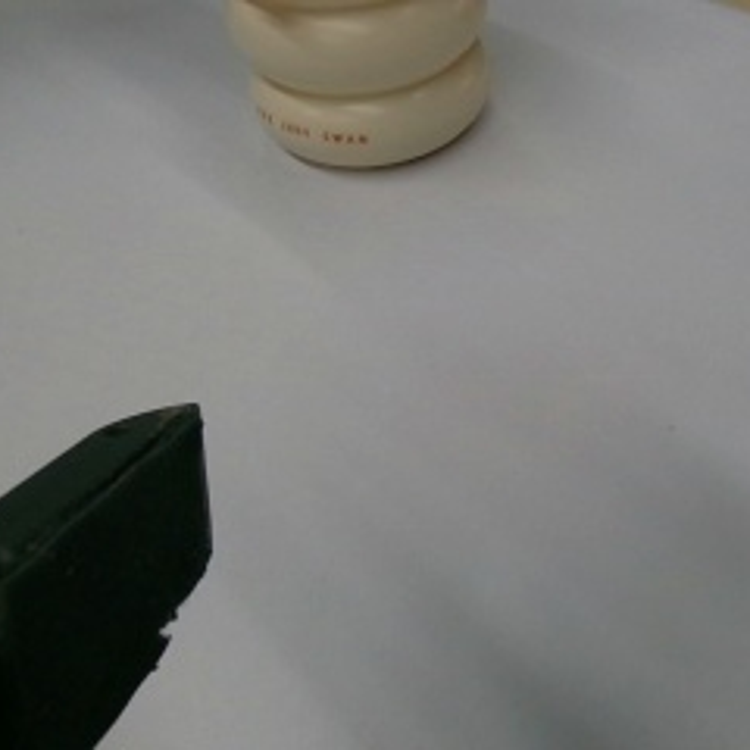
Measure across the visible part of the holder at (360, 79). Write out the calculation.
Real size ≈ 9.4 cm
Edge pixels: (251, 84), (485, 84)
Apparent size = 485 - 251 = 234 px
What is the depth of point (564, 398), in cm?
21.1
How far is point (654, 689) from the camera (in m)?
0.16
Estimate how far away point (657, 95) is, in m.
0.31
